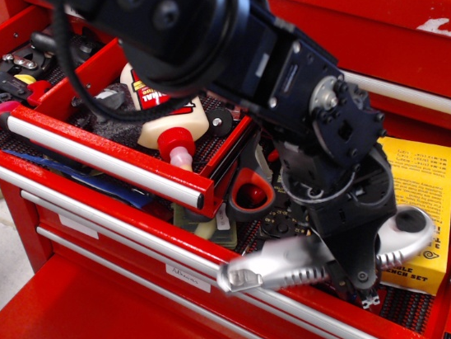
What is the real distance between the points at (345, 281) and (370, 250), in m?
0.026
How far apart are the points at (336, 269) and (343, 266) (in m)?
0.016
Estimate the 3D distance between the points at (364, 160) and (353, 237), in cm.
5.7
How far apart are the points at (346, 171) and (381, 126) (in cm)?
2.9
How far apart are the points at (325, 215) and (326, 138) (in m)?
0.073
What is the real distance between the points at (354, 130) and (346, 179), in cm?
3.6
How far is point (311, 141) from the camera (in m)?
0.236
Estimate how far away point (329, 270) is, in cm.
29.9
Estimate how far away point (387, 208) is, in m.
0.284
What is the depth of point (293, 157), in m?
0.247
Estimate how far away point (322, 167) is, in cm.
23.8
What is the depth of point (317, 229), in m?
0.295
